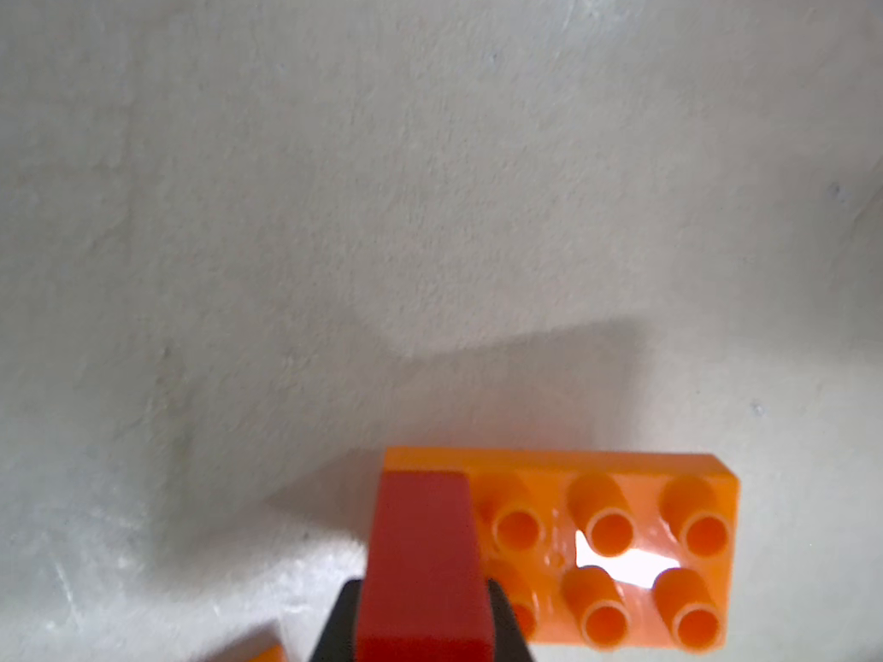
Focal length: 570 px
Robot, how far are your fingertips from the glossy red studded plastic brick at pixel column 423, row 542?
~2.2 centimeters.
